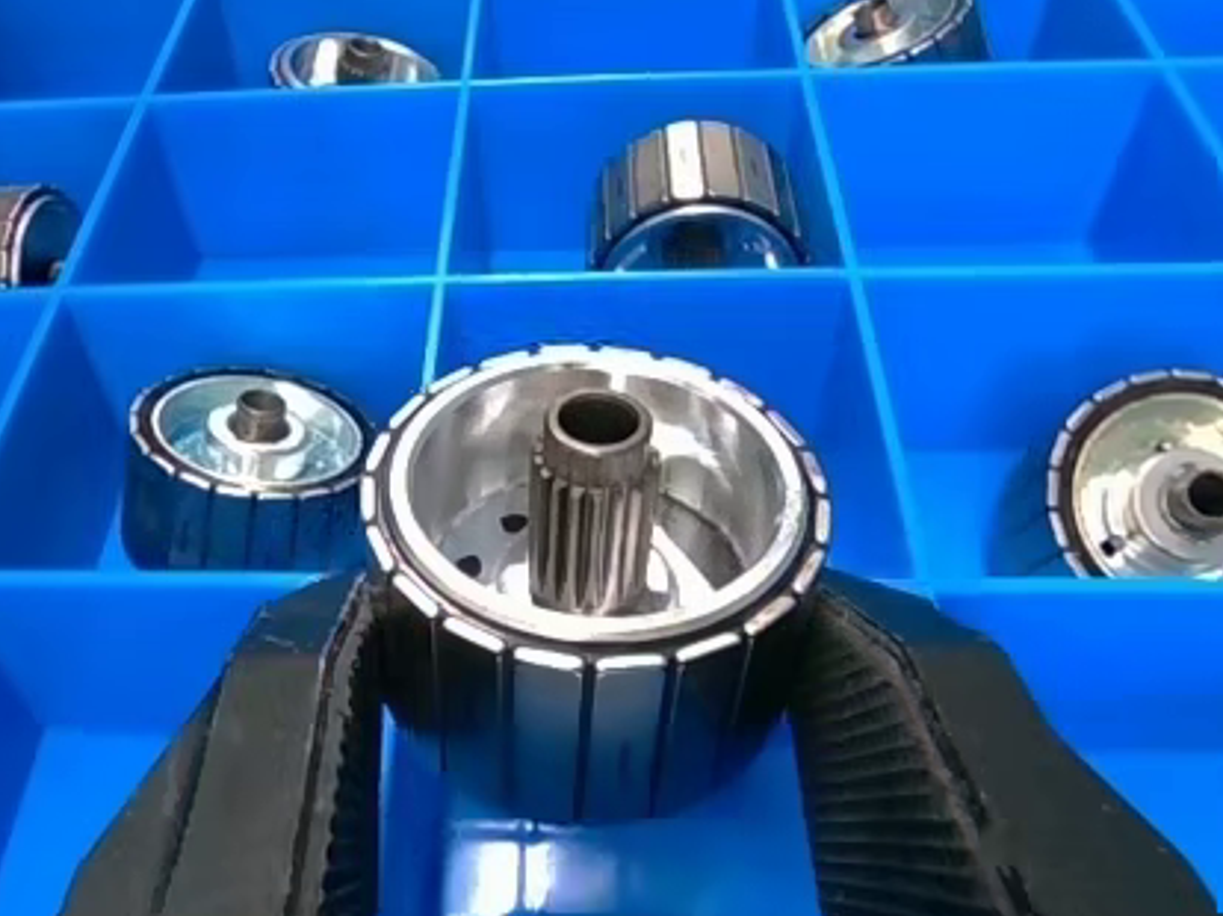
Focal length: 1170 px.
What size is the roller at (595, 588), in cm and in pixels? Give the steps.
Real size ≈ 4.0 cm
Endpoints: (595, 347), (595, 819)
Size in the image = 819 - 347 = 472 px
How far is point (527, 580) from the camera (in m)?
0.095
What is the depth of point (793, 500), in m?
0.091
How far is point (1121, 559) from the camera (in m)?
0.133
